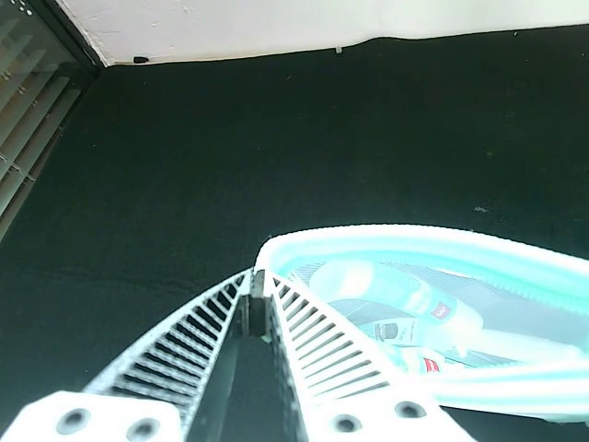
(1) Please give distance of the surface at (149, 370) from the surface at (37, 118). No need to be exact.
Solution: 59 centimeters or so.
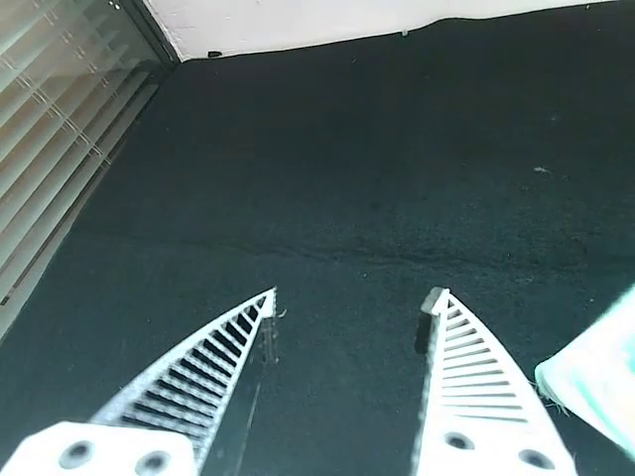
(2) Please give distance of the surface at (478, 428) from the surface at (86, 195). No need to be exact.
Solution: 62 centimeters or so.
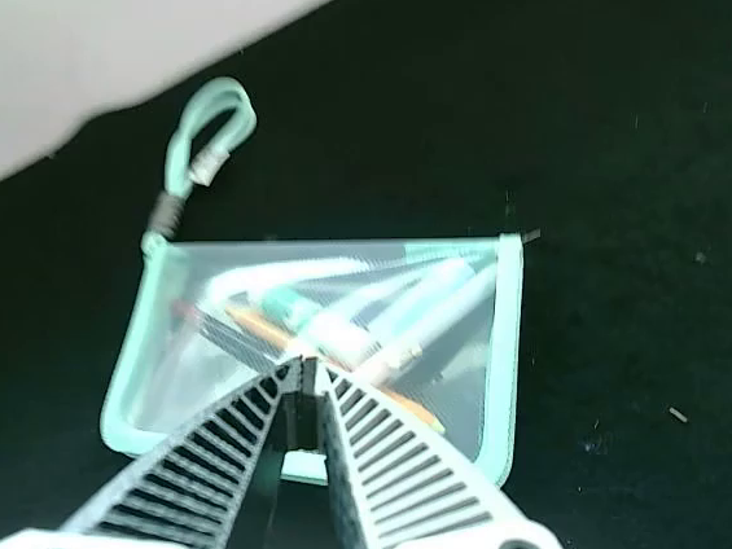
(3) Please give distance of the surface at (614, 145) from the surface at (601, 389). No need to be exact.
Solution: 15 centimeters or so.
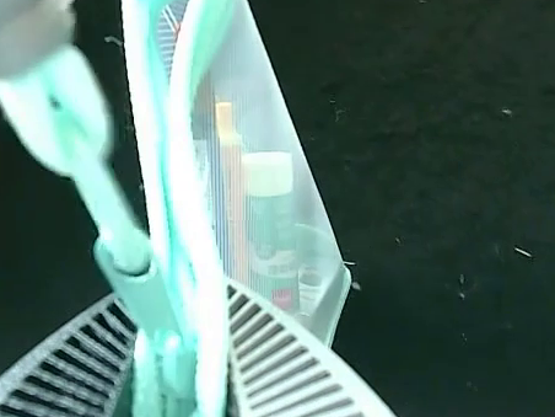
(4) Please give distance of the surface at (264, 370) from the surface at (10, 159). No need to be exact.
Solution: 48 centimeters or so.
